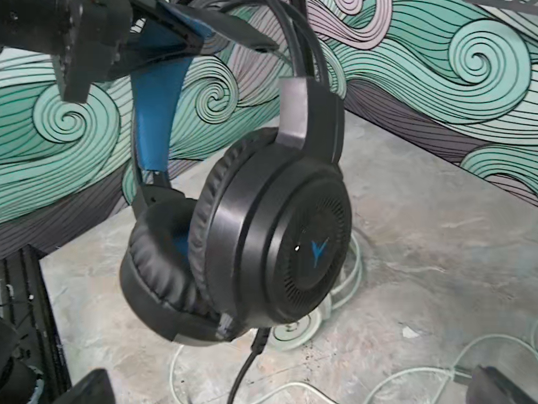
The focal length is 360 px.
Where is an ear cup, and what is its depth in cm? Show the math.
Position in the image: (166, 301)
Endpoints: (150, 206), (178, 341)
Size in pixels = √((178 − 150)² + (341 − 206)²) = 138 px
Physical size ≈ 8.2 cm
Distance = focal length × physical size / size in pixels = 360 × 8.2 / 138 = 21.4 cm
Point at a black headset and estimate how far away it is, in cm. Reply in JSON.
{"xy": [262, 227], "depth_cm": 17.1}
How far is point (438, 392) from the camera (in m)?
0.43
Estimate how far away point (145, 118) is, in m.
0.28
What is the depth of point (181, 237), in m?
0.24
